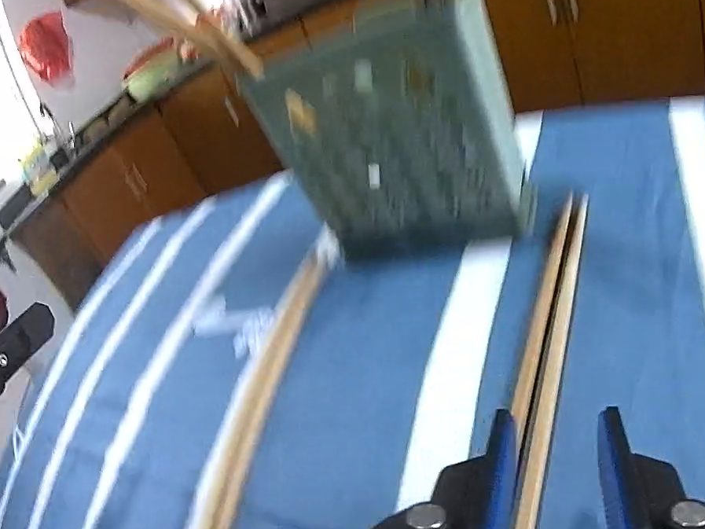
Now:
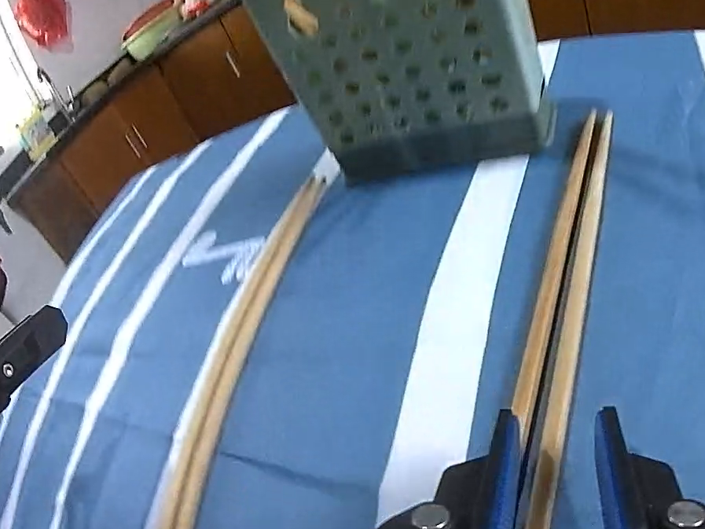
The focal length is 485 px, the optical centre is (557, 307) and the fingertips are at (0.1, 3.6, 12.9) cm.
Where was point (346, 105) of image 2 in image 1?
[344, 198]
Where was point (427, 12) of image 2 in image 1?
[415, 114]
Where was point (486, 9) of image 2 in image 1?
[467, 113]
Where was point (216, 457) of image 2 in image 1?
[238, 519]
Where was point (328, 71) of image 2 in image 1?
[328, 165]
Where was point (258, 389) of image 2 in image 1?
[274, 458]
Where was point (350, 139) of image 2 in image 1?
[350, 229]
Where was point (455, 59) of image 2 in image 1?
[442, 156]
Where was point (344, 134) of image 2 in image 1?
[344, 224]
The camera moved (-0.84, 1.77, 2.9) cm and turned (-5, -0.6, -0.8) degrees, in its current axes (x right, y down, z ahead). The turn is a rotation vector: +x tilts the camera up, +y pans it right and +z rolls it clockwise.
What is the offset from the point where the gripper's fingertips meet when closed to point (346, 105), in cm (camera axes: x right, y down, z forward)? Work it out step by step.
Match in image 1: (344, 198)
Lens distortion: too large to triangulate
Depth: about 22.4 cm
Right of the camera: about -11.2 cm
Down from the camera: about -10.7 cm
Offset = (right, down, depth) - fingertips = (-11.2, -10.7, 22.4) - (0.1, 3.6, 12.9) = (-11.3, -14.3, 9.5) cm
Would the fingertips close on that exact spot? no
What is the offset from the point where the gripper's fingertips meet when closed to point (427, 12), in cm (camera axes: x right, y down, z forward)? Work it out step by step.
Match in image 1: (415, 114)
Lens distortion: too large to triangulate
Depth: about 18.2 cm
Right of the camera: about -5.8 cm
Down from the camera: about -13.2 cm
Offset = (right, down, depth) - fingertips = (-5.8, -13.2, 18.2) - (0.1, 3.6, 12.9) = (-5.9, -16.8, 5.3) cm
Would the fingertips close on that exact spot? no
